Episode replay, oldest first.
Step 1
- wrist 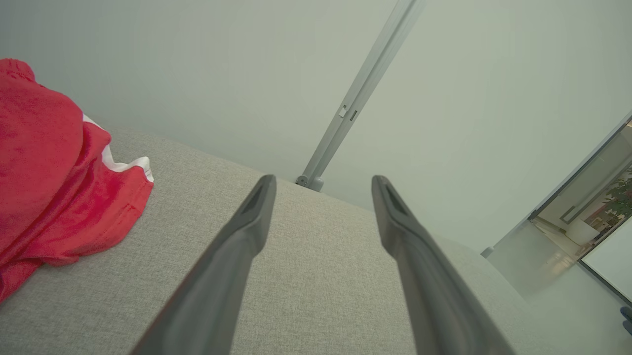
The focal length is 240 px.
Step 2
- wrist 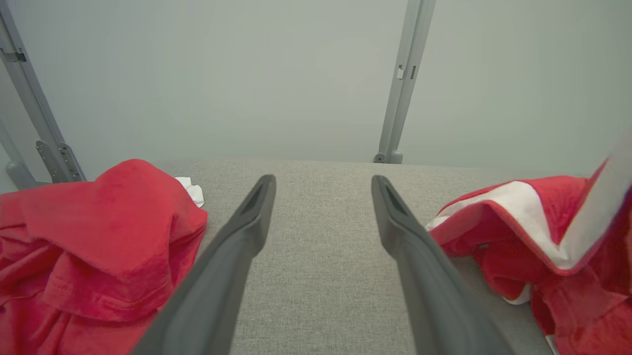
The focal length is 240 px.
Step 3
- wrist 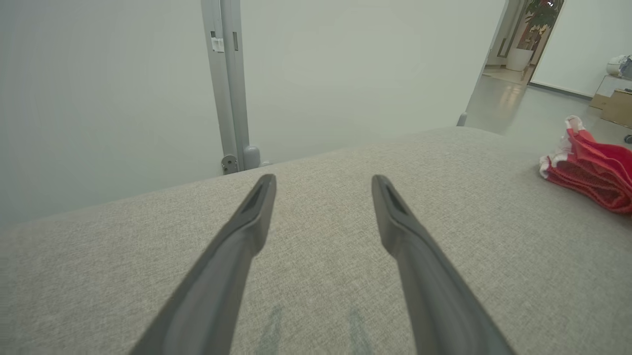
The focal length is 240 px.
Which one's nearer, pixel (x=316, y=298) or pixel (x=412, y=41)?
Pixel (x=316, y=298)
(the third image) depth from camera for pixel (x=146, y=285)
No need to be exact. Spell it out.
Sixteen centimetres
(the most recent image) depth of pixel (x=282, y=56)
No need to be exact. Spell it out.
Fifty-five centimetres
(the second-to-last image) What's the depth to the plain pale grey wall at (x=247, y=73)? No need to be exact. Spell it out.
Sixty-two centimetres
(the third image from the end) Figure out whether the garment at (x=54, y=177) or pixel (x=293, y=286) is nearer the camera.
The garment at (x=54, y=177)
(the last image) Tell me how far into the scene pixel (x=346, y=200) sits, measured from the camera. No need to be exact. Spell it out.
Twenty-five centimetres
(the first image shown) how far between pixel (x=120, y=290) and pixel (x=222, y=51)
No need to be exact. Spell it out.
Fifty-six centimetres
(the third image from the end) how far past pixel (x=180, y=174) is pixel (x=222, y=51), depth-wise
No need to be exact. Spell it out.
Twenty-five centimetres
